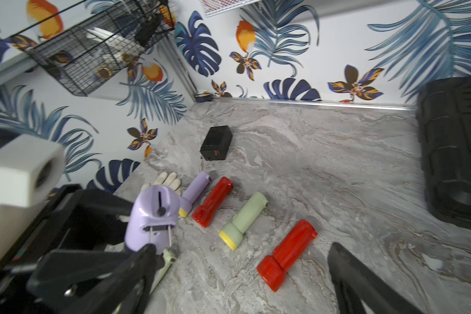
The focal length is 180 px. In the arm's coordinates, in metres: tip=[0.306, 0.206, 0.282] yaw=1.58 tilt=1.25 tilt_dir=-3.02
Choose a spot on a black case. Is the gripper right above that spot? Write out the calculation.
Black case: pixel (450, 170)
Where the gripper would land: (297, 309)
Error right in the picture: about 0.256 m
Error up in the picture: about 0.136 m
Picture right, in the arm's axes = (cos(yaw), sin(yaw)) = (cos(1.58), sin(1.58)) = (-0.009, 1.000)
Picture up, in the arm's axes = (-sin(yaw), cos(yaw)) = (-1.000, -0.009)
Move = error right * picture right + error up * picture up = 0.256 * (-0.009, 1.000) + 0.136 * (-1.000, -0.009) = (-0.138, 0.255) m
Target = tip + move = (0.306, 0.206) + (-0.138, 0.255) = (0.168, 0.461) m
Distance to move = sqrt((-0.138)^2 + 0.255^2) = 0.290 m
Lined up (within 0.02 m)? 0.290 >= 0.02, so no
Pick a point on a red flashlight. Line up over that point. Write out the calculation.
Red flashlight: pixel (273, 268)
Where the gripper would land: (297, 309)
Error right in the picture: about -0.027 m
Error up in the picture: about 0.045 m
Picture right, in the arm's axes = (cos(yaw), sin(yaw)) = (cos(1.58), sin(1.58)) = (-0.009, 1.000)
Picture up, in the arm's axes = (-sin(yaw), cos(yaw)) = (-1.000, -0.009)
Move = error right * picture right + error up * picture up = -0.027 * (-0.009, 1.000) + 0.045 * (-1.000, -0.009) = (-0.045, -0.027) m
Target = tip + move = (0.306, 0.206) + (-0.045, -0.027) = (0.261, 0.179) m
Distance to move = sqrt((-0.045)^2 + (-0.027)^2) = 0.052 m
Lined up already (within 0.02 m)? 0.052 >= 0.02, so no
